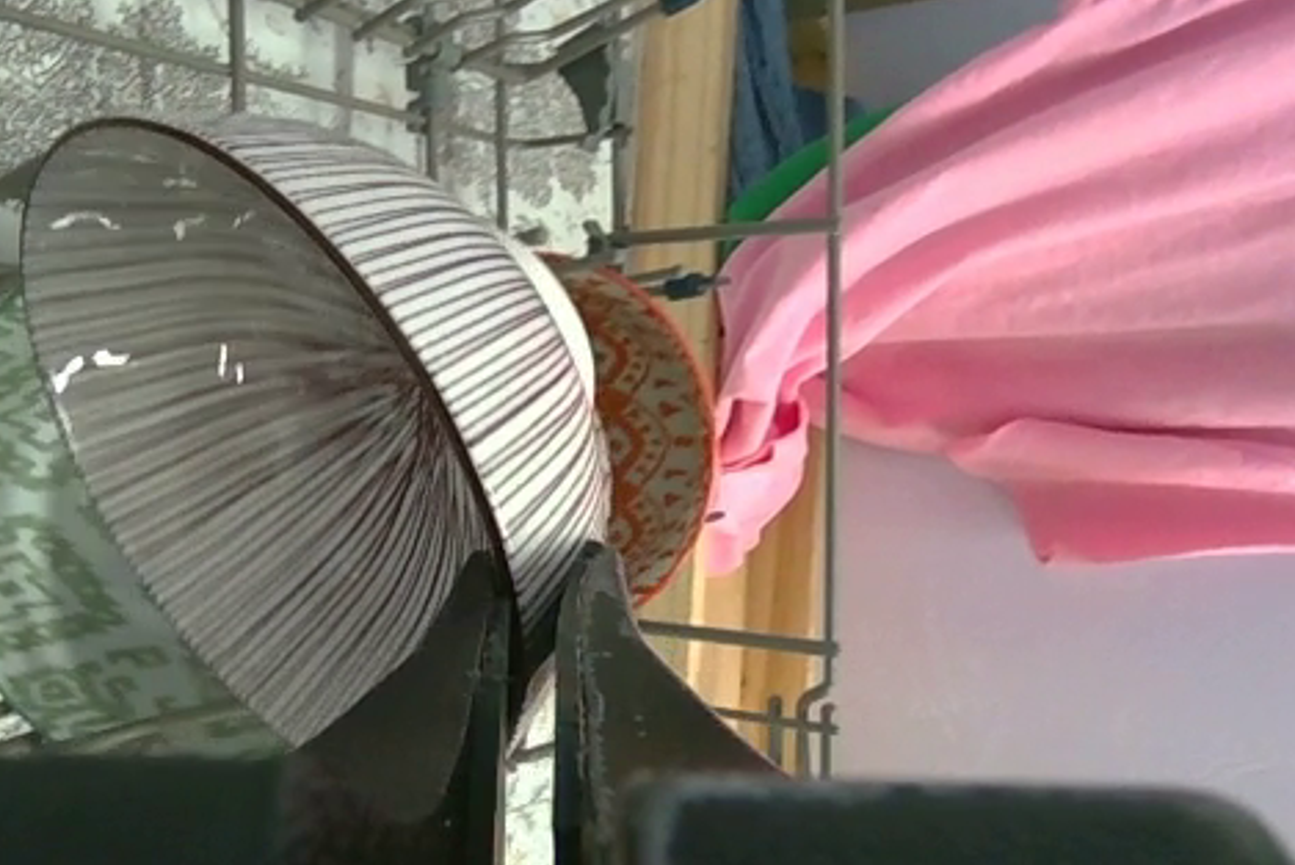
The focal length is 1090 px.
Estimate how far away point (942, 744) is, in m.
0.702
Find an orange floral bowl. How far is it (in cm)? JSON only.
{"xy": [653, 393], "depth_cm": 30.7}
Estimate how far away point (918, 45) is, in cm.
71.4
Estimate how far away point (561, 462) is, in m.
0.139
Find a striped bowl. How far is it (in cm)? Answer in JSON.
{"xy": [316, 379], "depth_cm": 17.8}
